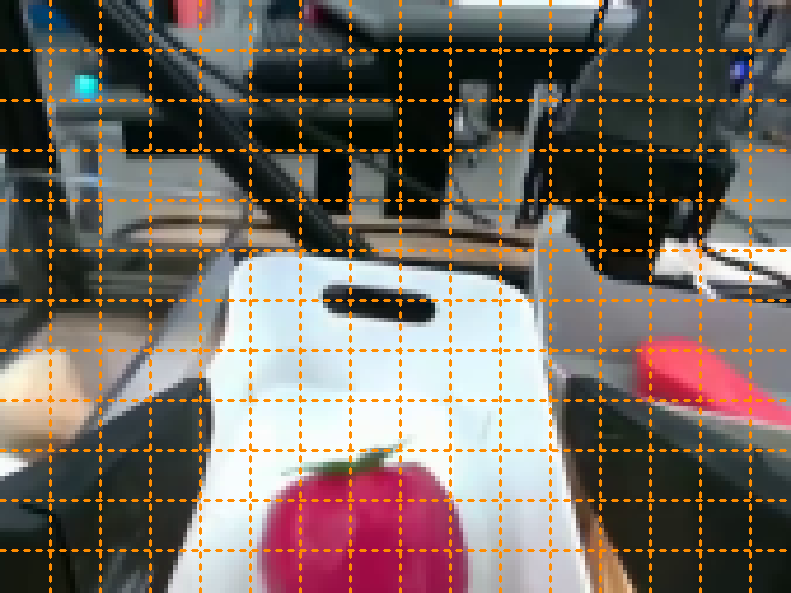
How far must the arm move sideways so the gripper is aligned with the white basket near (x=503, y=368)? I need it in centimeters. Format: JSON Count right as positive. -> {"right_cm": 6.7}
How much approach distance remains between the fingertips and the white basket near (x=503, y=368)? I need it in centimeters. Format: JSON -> {"result_cm": 14.1}
